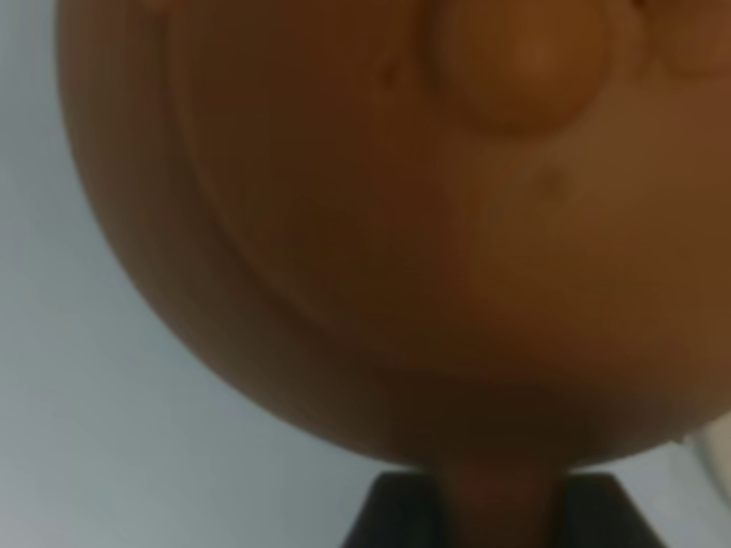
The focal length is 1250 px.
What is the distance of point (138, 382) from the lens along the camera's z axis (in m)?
0.268

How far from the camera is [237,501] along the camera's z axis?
26.8cm

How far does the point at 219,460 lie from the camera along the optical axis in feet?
0.876

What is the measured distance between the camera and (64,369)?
0.274m

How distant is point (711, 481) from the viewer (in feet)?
0.805

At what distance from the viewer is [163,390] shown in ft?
0.877

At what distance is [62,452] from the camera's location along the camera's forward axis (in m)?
0.279

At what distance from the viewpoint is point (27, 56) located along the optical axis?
26.3cm

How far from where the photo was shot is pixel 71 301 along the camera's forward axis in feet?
0.886
